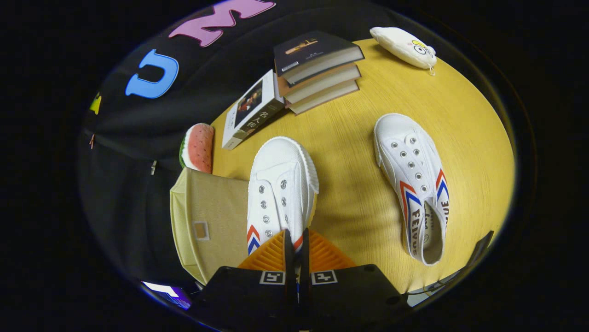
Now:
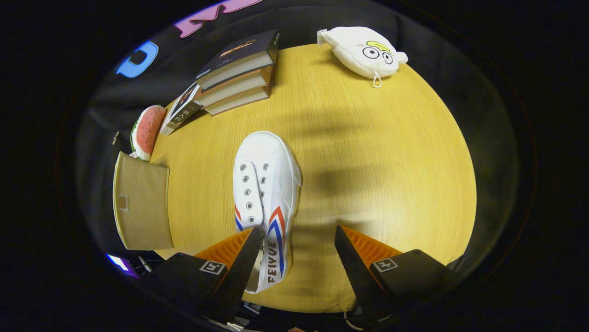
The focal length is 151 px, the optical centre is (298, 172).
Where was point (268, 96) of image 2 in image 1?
[357, 88]
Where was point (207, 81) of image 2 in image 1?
[295, 74]
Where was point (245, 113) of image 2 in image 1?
[342, 106]
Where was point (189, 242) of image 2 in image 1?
hidden
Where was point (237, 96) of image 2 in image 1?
[329, 90]
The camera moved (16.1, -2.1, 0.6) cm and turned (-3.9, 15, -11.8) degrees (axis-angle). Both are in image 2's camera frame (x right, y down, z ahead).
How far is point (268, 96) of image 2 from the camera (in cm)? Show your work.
Same point in image 1: (357, 88)
Lens distortion: too large to triangulate
Depth by eye ≈ 26.8 cm
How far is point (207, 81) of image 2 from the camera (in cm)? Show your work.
Same point in image 1: (295, 74)
Lens distortion: too large to triangulate
Depth by eye ≈ 19.9 cm
